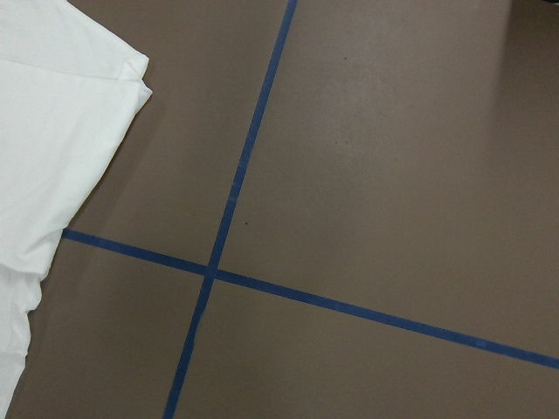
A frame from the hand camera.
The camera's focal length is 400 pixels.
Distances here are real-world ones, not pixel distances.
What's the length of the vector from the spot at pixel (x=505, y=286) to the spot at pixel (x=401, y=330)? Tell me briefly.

About 11.8 cm apart.

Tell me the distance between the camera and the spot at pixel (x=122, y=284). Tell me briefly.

The camera is 40.2 cm from the spot at pixel (x=122, y=284).

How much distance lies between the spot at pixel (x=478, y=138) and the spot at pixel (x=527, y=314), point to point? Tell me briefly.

Looks like 19.1 cm.

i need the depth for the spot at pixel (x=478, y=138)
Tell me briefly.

44.2 cm from the camera.

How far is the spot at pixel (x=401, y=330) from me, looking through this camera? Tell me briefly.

The depth is 40.4 cm.

